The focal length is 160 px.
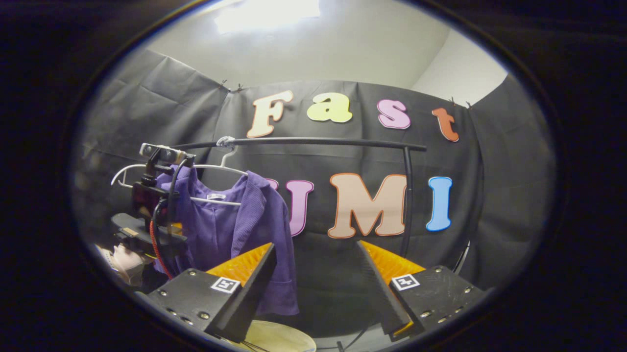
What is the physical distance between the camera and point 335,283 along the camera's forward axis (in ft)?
1.904

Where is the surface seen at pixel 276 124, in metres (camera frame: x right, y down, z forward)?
(-0.211, -0.343, 0.792)

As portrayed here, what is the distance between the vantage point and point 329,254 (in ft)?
2.023

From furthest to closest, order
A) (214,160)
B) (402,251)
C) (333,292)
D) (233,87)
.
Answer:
(233,87) > (214,160) > (333,292) > (402,251)

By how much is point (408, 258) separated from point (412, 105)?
0.987 meters

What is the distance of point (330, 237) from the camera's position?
2.074ft

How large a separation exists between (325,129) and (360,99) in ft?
1.085

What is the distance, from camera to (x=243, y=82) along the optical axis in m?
1.163

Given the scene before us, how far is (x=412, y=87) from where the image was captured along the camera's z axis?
1.517 m

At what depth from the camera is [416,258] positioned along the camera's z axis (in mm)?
558

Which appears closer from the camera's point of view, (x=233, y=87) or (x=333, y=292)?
(x=333, y=292)

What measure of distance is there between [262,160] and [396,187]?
0.649 meters

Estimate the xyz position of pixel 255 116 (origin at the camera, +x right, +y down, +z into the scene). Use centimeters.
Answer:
(-36.2, -43.9, 83.2)

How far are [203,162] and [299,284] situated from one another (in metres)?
0.888

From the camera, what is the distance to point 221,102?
2.877 ft

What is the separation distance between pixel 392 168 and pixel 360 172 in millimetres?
152

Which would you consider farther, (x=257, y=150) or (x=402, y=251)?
(x=257, y=150)

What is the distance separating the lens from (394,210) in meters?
0.609

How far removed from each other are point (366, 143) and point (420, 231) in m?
0.584

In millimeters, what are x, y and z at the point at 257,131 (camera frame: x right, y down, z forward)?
(-324, -312, 801)

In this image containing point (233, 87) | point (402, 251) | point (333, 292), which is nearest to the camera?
point (402, 251)

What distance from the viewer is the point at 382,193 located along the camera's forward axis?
624 millimetres
